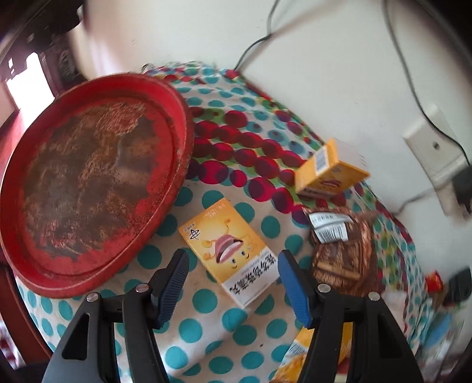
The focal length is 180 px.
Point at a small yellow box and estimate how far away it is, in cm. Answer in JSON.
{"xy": [336, 166], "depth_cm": 14.8}
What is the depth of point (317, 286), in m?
0.074
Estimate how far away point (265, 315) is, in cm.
16.1
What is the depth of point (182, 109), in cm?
18.6
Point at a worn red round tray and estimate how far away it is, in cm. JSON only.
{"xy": [94, 176], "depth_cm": 17.4}
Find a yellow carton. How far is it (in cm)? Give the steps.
Position in the image: (232, 252)
Edges: (208, 270), (253, 231)
Apparent size = √((253 - 208)² + (270 - 231)²) = 60 px
Real size ≈ 6.1 cm
Distance from the camera = focal length × real size / apparent size = 180 × 6.1 / 60 = 18.3 cm
